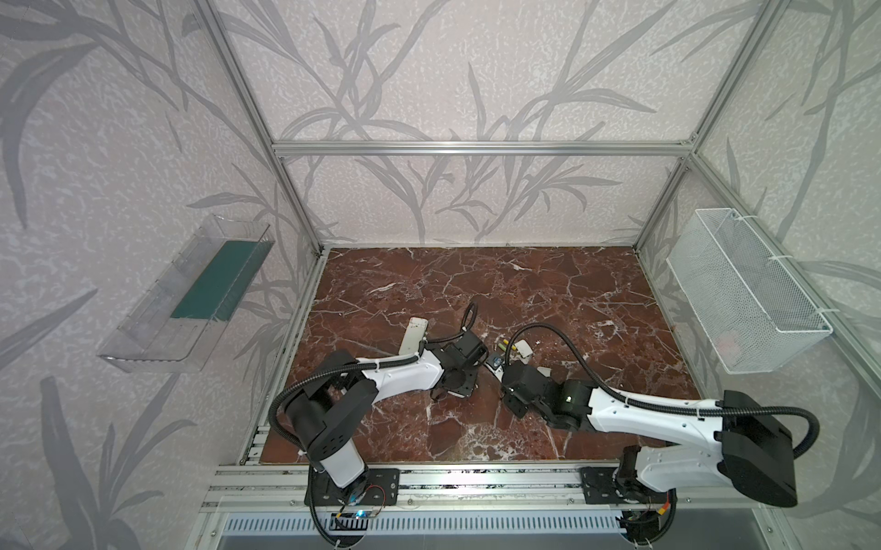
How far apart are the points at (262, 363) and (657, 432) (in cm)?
97.8
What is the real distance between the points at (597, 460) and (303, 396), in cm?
68.7
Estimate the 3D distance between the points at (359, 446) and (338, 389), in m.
0.402
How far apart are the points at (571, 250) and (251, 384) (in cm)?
109.8
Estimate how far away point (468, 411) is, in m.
0.870
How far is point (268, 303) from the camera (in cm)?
99.9
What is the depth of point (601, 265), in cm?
120.0
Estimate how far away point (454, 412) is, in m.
0.870
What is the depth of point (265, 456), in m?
0.806
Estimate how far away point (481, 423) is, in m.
0.852
